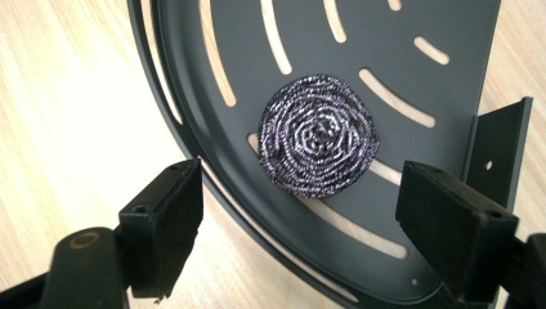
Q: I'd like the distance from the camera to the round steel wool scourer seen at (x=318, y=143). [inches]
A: 5.2 inches
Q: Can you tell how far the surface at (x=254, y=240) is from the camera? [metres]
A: 0.168 metres
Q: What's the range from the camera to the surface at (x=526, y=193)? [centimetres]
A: 16.4 centimetres
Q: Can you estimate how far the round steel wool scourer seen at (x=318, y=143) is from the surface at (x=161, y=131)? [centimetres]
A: 10.2 centimetres
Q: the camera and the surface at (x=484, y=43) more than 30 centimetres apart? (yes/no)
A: no
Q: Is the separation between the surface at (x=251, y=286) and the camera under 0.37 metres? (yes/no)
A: yes
